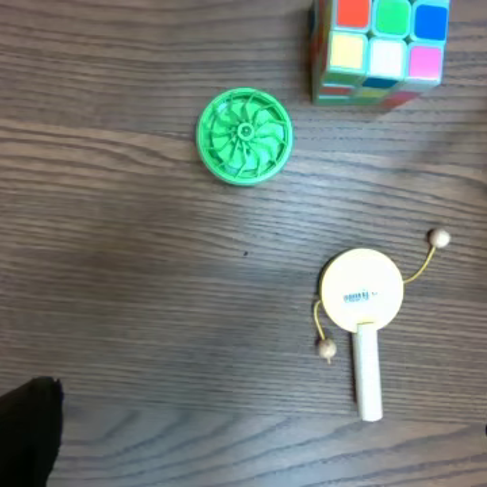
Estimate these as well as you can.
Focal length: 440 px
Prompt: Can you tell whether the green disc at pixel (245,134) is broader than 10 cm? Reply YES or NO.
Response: NO

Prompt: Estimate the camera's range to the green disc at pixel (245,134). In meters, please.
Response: 0.233 m

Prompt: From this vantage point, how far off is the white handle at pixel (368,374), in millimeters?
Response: 261 mm

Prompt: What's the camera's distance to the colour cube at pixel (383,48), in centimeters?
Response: 20.3 cm

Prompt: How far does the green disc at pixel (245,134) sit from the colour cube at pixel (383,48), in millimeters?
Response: 80 mm

